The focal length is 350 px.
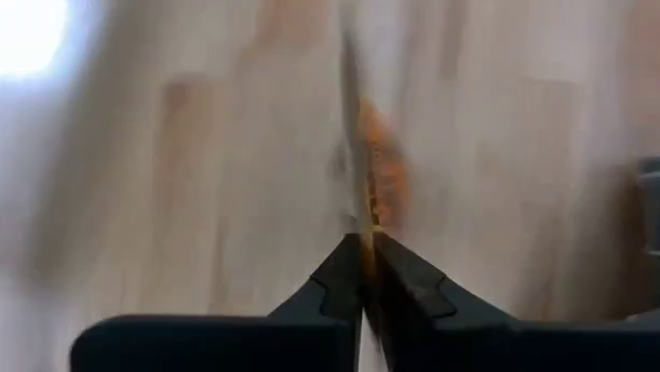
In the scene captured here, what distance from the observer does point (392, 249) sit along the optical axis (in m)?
0.090

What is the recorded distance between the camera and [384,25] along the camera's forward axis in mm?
182

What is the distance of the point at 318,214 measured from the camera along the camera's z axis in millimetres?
185

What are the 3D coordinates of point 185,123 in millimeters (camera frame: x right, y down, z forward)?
(-82, -35, 197)

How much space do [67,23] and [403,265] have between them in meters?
0.246

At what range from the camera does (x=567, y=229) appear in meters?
0.168

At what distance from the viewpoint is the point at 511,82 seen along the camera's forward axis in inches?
6.81

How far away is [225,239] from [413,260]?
0.134 metres

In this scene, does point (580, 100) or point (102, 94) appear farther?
point (102, 94)

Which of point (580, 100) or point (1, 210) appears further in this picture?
point (1, 210)

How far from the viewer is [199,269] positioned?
0.194 meters

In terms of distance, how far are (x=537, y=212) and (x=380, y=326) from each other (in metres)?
0.121

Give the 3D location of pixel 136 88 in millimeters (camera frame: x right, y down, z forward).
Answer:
(-112, -57, 201)

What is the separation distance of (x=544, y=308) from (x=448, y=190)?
0.240 ft

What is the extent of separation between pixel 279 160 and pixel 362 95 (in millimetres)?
56

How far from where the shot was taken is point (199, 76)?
0.643ft

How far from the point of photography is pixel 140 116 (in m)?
0.201

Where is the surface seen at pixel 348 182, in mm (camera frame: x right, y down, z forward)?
(10, -2, 183)

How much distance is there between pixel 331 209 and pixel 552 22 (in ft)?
0.471

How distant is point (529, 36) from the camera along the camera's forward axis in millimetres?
172
